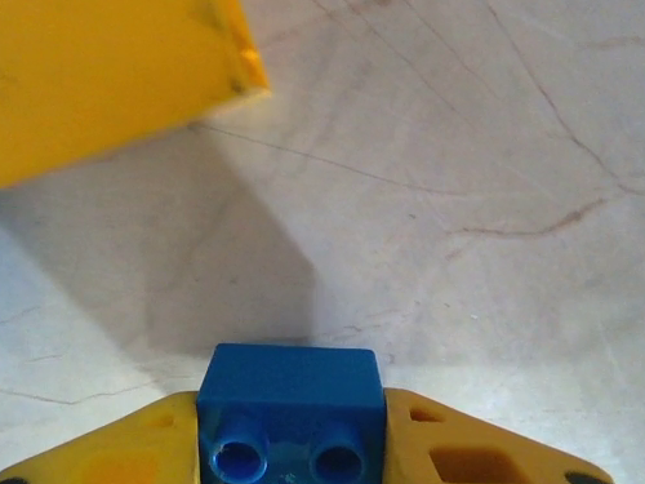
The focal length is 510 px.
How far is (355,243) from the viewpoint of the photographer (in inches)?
3.96

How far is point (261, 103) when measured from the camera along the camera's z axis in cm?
9.3

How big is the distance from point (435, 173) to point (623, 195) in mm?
36

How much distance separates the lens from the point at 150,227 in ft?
0.33

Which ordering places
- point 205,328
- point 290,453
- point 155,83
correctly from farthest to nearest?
1. point 205,328
2. point 290,453
3. point 155,83

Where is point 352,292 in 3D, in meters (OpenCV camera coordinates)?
(0.006, 0.010, 0.104)

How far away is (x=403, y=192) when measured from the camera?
98mm

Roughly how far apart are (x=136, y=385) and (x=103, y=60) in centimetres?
7.4

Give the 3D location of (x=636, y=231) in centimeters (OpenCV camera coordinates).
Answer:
(6.0, -0.2, 10.1)

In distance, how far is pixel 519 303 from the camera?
10.5cm

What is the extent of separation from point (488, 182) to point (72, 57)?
0.07 meters

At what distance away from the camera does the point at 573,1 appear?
89mm

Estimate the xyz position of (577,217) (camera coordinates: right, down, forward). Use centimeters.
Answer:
(4.8, -0.5, 10.0)

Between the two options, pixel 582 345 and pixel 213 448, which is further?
pixel 582 345

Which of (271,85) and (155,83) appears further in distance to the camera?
(271,85)

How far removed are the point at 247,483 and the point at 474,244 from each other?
2.35 inches

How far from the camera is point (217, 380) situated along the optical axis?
0.291ft

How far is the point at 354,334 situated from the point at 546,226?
1.70 inches

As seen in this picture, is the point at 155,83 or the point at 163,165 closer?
the point at 155,83

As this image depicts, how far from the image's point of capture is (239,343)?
0.10m

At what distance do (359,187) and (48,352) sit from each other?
7.6 centimetres

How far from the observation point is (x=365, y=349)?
0.11m

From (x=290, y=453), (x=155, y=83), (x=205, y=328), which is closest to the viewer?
(x=155, y=83)
